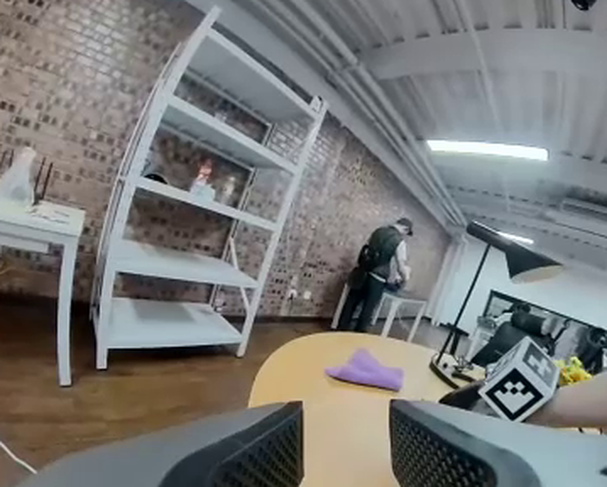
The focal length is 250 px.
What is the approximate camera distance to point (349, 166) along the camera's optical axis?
2979mm

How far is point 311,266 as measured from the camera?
2.937 metres

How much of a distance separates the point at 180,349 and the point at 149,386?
0.477 meters

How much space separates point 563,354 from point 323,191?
5.622 meters

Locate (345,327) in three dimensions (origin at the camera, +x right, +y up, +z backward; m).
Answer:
(0.486, -0.994, -2.894)

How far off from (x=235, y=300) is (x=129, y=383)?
1317 mm

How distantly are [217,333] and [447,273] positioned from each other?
16.840 feet

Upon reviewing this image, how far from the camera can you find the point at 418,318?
11.229ft

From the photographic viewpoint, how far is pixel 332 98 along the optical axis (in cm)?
255.2

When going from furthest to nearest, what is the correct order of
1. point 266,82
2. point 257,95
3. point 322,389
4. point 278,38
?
point 278,38 → point 257,95 → point 266,82 → point 322,389

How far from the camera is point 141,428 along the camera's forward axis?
2.918 feet

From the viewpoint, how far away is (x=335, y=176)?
2892 millimetres

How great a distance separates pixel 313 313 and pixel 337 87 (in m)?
2.617

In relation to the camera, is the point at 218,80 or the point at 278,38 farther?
the point at 278,38

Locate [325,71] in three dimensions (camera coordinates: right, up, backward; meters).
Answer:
(0.167, 1.714, -2.333)

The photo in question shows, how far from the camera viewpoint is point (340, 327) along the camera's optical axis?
2.925m

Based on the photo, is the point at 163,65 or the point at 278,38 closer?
the point at 163,65

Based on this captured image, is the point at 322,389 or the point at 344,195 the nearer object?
the point at 322,389

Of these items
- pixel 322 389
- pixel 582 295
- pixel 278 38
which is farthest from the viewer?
pixel 582 295

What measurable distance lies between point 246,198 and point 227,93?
0.846m

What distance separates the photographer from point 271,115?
2.012 metres

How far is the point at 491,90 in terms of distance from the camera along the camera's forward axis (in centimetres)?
150.1

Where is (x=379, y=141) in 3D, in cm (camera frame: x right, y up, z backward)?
(95.1, 135.2, -314.1)
